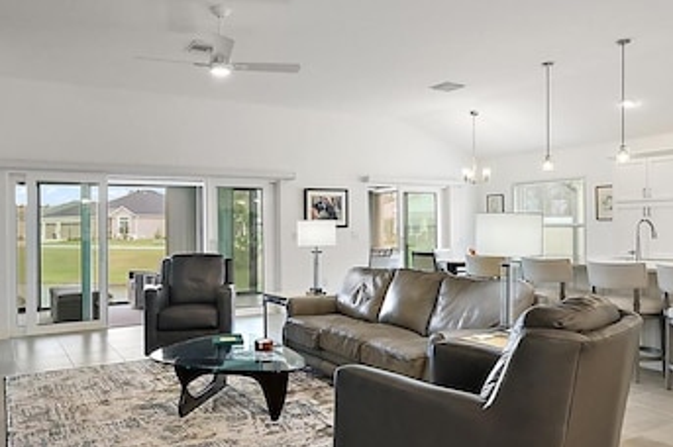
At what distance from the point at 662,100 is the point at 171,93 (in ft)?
19.1

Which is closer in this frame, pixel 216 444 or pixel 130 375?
pixel 216 444

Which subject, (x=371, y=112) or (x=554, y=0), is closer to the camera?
(x=554, y=0)

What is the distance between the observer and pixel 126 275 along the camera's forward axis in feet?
32.9

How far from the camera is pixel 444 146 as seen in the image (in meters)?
9.97

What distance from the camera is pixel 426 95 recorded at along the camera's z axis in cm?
765

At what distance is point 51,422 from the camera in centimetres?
352

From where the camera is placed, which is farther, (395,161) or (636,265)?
(395,161)

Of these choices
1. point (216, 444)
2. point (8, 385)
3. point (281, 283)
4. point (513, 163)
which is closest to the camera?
point (216, 444)

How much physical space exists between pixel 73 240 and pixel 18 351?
1.62 meters

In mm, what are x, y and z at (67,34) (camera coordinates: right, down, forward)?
(-2399, -1680, 5045)

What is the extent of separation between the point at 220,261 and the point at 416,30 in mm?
2877

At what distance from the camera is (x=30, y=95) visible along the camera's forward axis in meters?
6.49

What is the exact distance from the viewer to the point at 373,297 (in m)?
4.89

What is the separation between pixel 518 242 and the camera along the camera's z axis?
4.43 m

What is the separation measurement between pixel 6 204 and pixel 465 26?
206 inches

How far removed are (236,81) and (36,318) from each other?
11.9 ft

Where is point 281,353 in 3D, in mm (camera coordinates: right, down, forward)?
(-372, 859, 3809)

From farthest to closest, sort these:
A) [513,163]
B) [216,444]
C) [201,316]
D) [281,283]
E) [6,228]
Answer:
[513,163] → [281,283] → [6,228] → [201,316] → [216,444]

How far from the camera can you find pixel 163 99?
7.33 meters

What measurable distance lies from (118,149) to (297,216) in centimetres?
267

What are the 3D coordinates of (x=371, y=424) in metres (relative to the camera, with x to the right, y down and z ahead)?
(0.13, 0.76, 2.22)

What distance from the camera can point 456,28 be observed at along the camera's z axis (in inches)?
204
